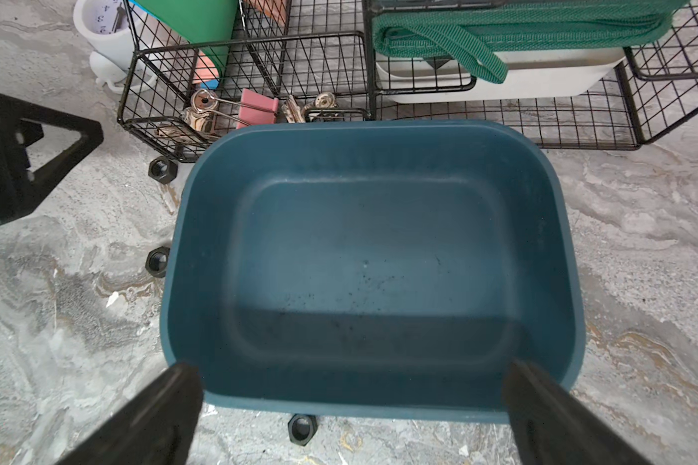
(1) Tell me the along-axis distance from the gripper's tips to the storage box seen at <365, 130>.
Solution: 16.9 cm
